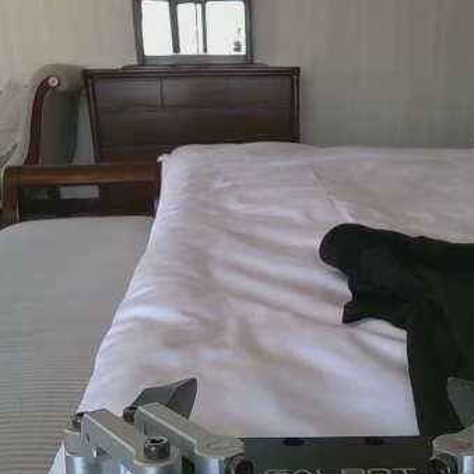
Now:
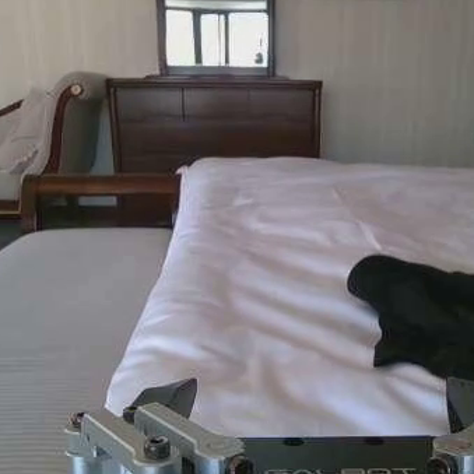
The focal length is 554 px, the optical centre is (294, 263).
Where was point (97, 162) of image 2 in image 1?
[77, 154]
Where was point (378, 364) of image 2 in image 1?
[346, 320]
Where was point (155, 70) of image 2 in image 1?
[133, 60]
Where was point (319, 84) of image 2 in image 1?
[297, 70]
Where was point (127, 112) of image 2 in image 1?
[106, 103]
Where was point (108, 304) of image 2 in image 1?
[93, 287]
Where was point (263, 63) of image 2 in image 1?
[241, 51]
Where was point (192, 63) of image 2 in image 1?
[169, 52]
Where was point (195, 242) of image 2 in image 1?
[176, 223]
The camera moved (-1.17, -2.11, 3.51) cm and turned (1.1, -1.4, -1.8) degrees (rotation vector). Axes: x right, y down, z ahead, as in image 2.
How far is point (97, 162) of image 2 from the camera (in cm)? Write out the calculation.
Same point in image 1: (77, 154)
Lens distortion: small
With the camera's turn undone = (77, 154) rotated by (-1.1, 1.4, 1.8) degrees = (97, 159)
Parallax in y = 159 - 162 = -3 px, too small to triangulate
Depth: about 342.2 cm
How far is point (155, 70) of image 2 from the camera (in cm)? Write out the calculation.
Same point in image 1: (133, 60)
Lens distortion: small
With the camera's turn undone = (133, 60) rotated by (-1.1, 1.4, 1.8) degrees = (155, 69)
Parallax in y = 69 - 70 = -1 px, too small to triangulate
Depth: about 335.1 cm
